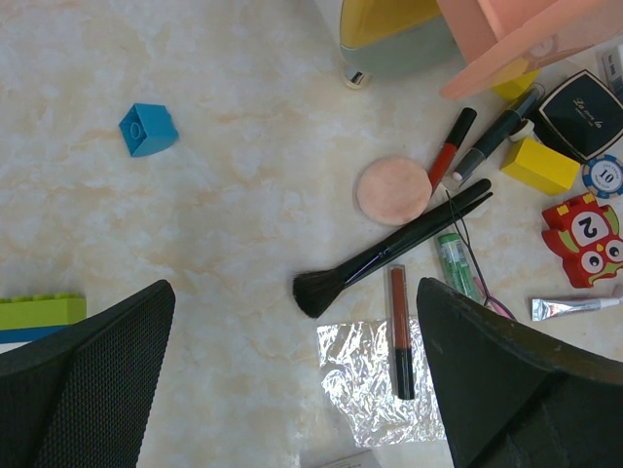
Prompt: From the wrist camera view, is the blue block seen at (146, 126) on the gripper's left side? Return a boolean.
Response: True

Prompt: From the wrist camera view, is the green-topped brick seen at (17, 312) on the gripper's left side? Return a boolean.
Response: True

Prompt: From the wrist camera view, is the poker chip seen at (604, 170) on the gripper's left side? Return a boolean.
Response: False

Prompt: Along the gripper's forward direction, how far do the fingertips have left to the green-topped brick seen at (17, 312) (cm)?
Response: 7.0 centimeters.

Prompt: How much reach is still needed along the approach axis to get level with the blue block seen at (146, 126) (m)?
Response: 0.195 meters.

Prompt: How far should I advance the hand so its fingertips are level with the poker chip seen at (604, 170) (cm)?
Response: 19.5 centimeters.

